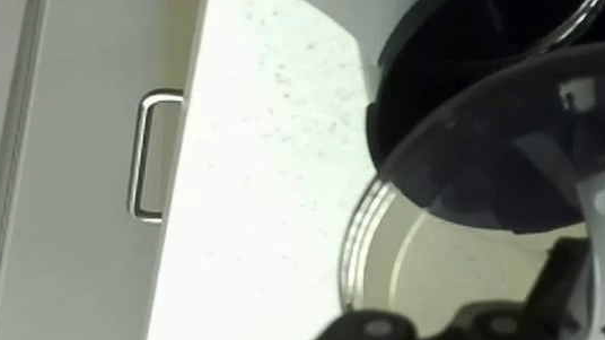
what depth is the point at (586, 84) at
A rough figure will do. Spell it out. -> Sixteen centimetres
which one is more distant the point at (59, 281) or the point at (79, 6) -> The point at (79, 6)
Say the depth of the point at (368, 223). A rough figure will do. Spell it out. -> Nineteen centimetres
How much farther away does the point at (324, 310) sit than the point at (396, 10)? A rough figure will do. Spell it out. -> Twenty-two centimetres
Camera-to-point at (107, 254) range? A rough figure will do. Spell it out. -> Seventy-nine centimetres
I want to know how far the point at (586, 84) is from the point at (324, 310). A rough figure will do. Spell it out. -> Twenty-nine centimetres
Distance between the point at (368, 223) and the point at (107, 254) please
A rough figure will do. Spell it out. -> Sixty-three centimetres
